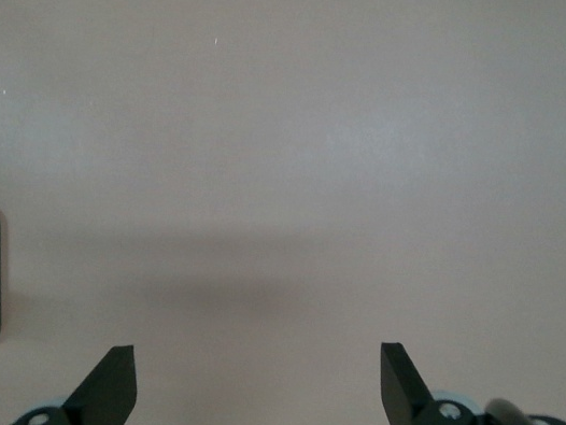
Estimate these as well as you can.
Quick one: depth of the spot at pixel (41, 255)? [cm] approx. 62.3 centimeters
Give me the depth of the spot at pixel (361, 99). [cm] approx. 57.0 centimeters
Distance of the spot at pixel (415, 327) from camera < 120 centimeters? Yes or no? yes
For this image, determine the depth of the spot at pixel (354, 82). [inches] approx. 22.4 inches
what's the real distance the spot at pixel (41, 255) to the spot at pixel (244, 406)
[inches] approx. 14.8 inches
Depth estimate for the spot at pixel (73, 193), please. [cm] approx. 61.2 centimeters
